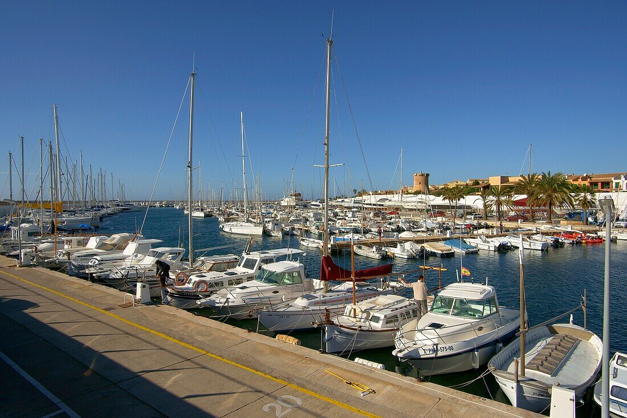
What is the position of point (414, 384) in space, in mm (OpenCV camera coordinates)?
(2230, 3869, 8172)

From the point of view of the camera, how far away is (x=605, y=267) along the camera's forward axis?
17.8 feet

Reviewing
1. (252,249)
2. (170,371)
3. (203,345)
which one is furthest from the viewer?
(252,249)

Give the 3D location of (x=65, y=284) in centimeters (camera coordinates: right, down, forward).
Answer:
(-1235, 375, 1848)

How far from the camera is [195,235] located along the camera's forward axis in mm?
67812

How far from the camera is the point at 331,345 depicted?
14.0m

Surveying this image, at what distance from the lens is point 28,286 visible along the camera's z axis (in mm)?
18031

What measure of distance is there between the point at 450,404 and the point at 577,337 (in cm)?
938

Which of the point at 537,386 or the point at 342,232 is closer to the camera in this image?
the point at 537,386

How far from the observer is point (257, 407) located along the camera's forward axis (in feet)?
24.2

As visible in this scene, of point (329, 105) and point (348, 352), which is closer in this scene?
point (348, 352)

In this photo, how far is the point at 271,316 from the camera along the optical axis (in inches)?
638

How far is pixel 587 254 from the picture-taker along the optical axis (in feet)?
137

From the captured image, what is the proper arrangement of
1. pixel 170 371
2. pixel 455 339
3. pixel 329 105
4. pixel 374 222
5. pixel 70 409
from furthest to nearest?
pixel 374 222 → pixel 329 105 → pixel 455 339 → pixel 170 371 → pixel 70 409

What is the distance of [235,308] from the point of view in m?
17.8

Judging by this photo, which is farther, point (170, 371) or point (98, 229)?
point (98, 229)

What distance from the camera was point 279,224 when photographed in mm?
65438

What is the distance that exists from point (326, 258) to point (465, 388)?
8.44 m

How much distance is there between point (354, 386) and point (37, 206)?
91.0 metres

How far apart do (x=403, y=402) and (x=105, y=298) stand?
13580mm

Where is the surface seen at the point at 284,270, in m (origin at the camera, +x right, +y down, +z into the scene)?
(-1.49, 3.10, 18.86)

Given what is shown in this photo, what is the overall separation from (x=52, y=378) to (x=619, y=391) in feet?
45.1

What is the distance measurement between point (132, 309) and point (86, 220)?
76.9 metres
